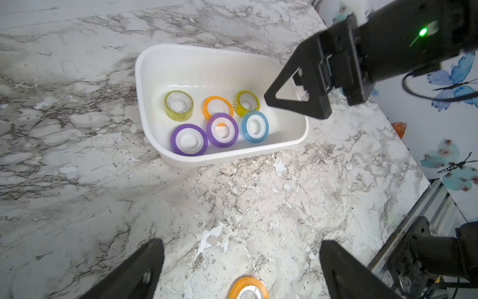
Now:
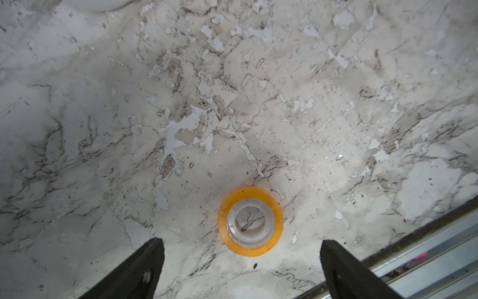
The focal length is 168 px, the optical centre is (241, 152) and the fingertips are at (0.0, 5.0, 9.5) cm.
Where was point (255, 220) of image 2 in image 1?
out of view
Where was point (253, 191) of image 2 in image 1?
[252, 280]
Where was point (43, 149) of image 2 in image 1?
[107, 246]
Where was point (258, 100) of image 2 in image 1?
[253, 220]
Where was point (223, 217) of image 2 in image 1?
out of view
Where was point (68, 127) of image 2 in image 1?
[135, 230]
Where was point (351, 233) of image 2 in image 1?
out of view
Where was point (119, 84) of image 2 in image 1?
[178, 205]
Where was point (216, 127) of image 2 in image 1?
[231, 235]
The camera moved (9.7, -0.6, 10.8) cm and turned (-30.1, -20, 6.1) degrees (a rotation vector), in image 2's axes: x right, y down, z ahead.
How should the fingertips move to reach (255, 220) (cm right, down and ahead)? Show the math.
Same point in image 1: out of view, so can't triangulate
Depth ≈ 14.6 cm
Right of the camera ≈ 1.3 cm
Down from the camera ≈ 5.6 cm
Offset = (right, down, depth) - fingertips = (1.3, 5.6, 14.6) - (0.0, 5.0, 9.5) = (1.3, 0.6, 5.1) cm
Between the fingers? no
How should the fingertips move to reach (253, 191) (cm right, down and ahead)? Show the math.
Same point in image 1: (252, 280)
Lens distortion: small
With the camera's turn undone = (252, 280) rotated by (30.1, 20, -6.1) degrees = (315, 174)
Shift in x = 315 - 253 = 62 px
Pixels from centre = 315 - 241 = 74 px
Depth = (focal length * move right - pixels from centre * move ahead) / shift = (168 * 9.7 - 74 * 10.8) / 62 = (1629.6 - 799.2) / 62 = 830.4 / 62 = 13.4 cm
Right of the camera = (x - centre x) * depth / focal length = (253 - 241) * 13.4 / 168 = 1.0 cm
Down from the camera = (y - centre y) * depth / focal length = (191 - 152) * 13.4 / 168 = 3.1 cm
Offset = (right, down, depth) - fingertips = (1.0, 3.1, 13.4) - (0.0, 5.0, 9.5) = (1.0, -1.9, 3.9) cm
Between the fingers? no
